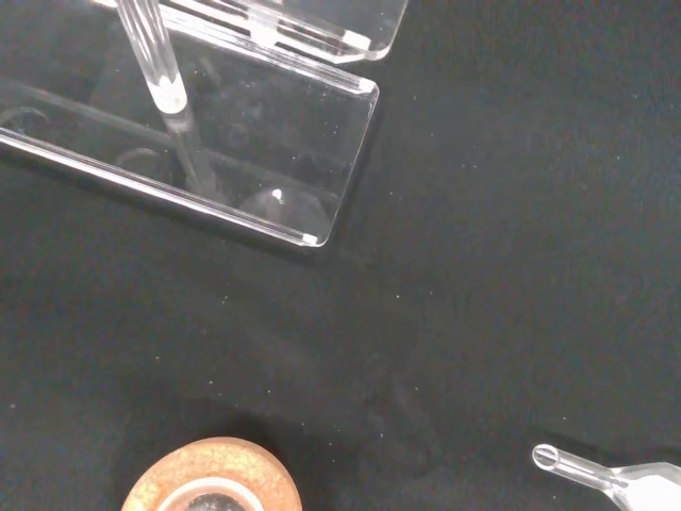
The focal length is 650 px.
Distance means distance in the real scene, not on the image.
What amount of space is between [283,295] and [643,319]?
0.185 m

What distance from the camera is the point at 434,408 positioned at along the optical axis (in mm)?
318

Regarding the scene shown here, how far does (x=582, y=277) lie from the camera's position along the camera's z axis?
1.115 feet

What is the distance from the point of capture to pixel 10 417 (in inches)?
11.79

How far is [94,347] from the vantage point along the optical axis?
1.014ft

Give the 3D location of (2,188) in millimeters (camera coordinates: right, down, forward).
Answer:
(-167, -33, 322)

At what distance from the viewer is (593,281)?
1.115ft

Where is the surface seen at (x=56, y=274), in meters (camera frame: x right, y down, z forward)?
(-0.138, 0.008, 0.315)

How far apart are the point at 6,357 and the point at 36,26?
17.0 cm

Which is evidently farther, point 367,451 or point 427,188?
point 427,188

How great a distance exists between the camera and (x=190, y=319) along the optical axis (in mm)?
316

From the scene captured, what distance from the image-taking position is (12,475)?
294 mm

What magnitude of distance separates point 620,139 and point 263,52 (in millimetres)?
200

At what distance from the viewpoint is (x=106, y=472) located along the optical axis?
0.298m

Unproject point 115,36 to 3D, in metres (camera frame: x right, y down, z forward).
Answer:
(-0.119, -0.115, 0.342)

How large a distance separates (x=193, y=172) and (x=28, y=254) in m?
0.087

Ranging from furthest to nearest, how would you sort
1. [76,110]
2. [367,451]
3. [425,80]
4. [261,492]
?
[425,80] > [76,110] > [367,451] > [261,492]

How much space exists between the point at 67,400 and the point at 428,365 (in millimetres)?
171

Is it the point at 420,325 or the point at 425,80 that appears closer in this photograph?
the point at 420,325

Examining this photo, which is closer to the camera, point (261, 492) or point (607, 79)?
point (261, 492)

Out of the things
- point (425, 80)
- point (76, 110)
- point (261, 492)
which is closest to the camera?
point (261, 492)

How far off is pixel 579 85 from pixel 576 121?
0.022 metres

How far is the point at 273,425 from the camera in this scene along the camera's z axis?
309 millimetres
